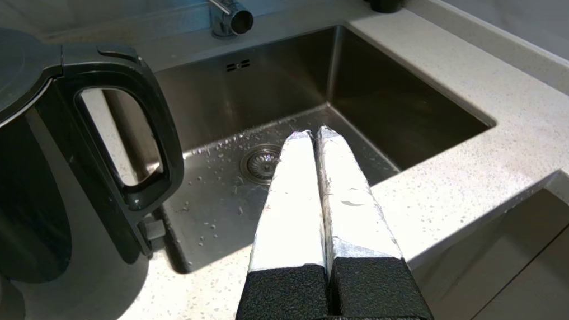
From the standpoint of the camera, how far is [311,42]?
0.704 meters

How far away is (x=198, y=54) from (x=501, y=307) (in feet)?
2.273

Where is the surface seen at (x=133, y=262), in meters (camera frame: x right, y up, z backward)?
(-0.135, -0.091, -0.322)

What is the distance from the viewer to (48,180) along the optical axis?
211 mm

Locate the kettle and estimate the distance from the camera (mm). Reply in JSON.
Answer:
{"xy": [6, 179], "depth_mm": 190}

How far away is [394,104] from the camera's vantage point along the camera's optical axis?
26.86 inches

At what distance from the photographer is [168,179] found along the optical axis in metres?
0.305

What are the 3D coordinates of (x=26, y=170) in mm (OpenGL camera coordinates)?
(-142, -6, -197)

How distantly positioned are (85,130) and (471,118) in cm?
53.8

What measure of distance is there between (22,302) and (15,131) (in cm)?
14.0

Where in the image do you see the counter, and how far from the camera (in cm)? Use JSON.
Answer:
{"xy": [481, 179], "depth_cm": 45.7}

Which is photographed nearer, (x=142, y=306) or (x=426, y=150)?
(x=142, y=306)

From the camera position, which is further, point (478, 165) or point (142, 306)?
point (478, 165)

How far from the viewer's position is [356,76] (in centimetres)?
74.0

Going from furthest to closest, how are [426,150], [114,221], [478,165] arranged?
1. [426,150]
2. [478,165]
3. [114,221]

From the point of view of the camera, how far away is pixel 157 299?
344 mm

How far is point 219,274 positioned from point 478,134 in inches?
15.72

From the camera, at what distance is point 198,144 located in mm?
719

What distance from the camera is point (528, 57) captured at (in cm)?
61.7
